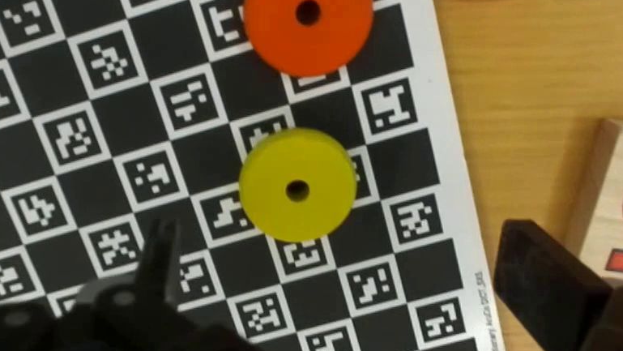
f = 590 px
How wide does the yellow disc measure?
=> roughly 3.6cm
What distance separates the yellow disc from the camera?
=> 18.5cm from the camera.
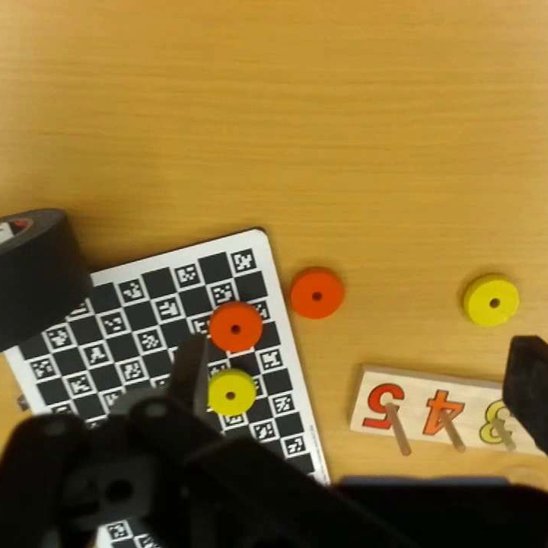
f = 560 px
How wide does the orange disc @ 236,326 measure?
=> roughly 3.8cm
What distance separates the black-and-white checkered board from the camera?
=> 40.4cm from the camera.
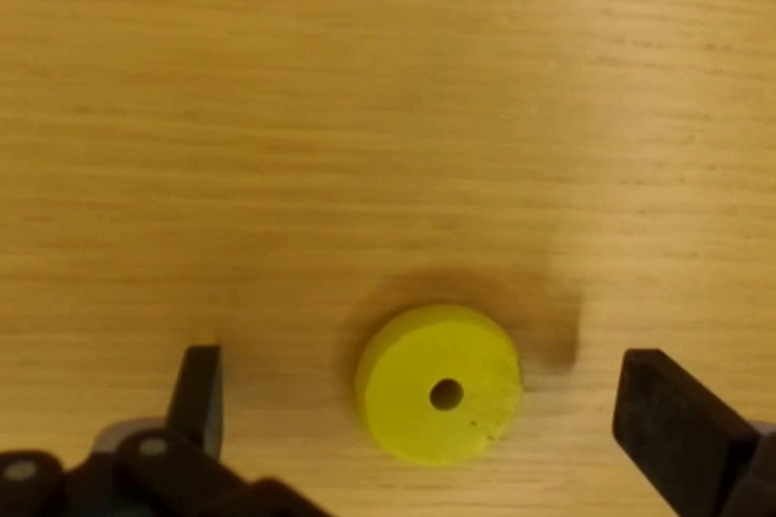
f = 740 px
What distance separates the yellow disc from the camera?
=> 15.9cm from the camera.
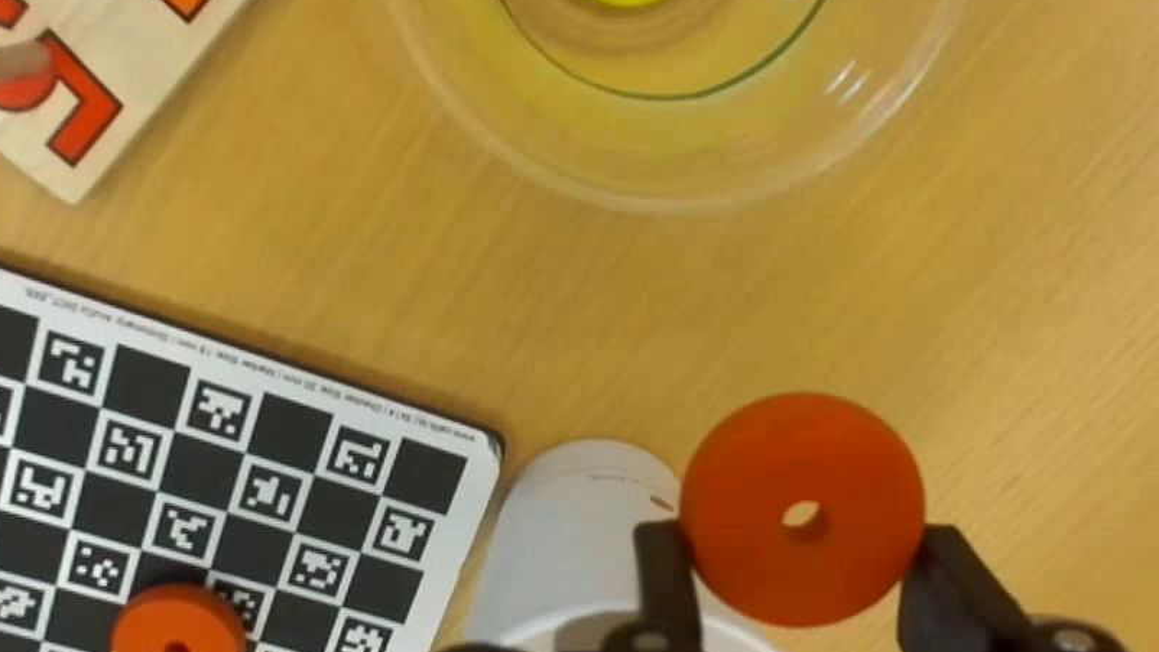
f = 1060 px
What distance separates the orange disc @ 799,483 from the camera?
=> 15.9cm from the camera.
